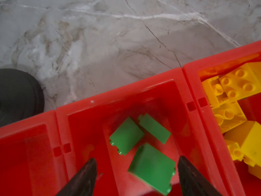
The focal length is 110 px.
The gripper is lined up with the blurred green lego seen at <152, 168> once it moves 0.018 metres right and 0.029 metres down.
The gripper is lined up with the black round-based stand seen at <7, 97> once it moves 0.189 metres left and 0.014 metres up.
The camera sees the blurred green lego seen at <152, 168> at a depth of 0.123 metres.
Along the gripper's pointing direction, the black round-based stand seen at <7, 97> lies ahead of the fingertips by 0.094 metres.
